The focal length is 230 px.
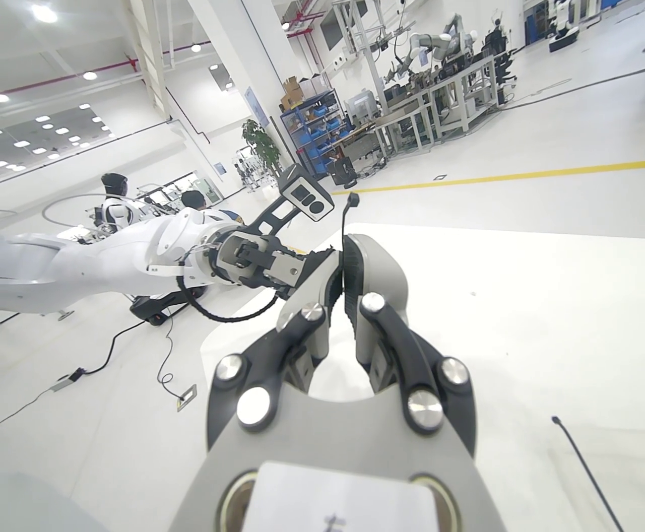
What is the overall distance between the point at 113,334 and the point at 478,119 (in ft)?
19.356

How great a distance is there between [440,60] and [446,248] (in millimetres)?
3753

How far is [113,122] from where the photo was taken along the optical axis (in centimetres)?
534.0

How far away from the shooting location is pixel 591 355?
243 mm

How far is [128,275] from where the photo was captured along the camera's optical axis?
304 mm

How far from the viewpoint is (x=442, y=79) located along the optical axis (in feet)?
10.541

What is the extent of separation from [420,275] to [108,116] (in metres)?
8.065

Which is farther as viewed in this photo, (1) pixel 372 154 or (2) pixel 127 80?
(2) pixel 127 80

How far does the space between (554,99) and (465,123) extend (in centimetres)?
101.2

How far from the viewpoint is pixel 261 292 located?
67.9 cm

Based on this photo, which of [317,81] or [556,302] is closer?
[556,302]

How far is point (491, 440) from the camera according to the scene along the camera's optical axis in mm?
223

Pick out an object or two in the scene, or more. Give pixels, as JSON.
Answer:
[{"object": "black zip tie", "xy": [352, 198]}]

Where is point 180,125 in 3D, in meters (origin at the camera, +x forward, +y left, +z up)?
(5.642, 4.048, 3.107)

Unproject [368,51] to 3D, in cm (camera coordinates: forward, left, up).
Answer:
(352.3, -41.1, 310.2)

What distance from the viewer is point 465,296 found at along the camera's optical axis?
1.208 ft

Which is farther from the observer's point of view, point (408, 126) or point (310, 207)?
point (408, 126)

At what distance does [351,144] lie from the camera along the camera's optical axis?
13.048 feet
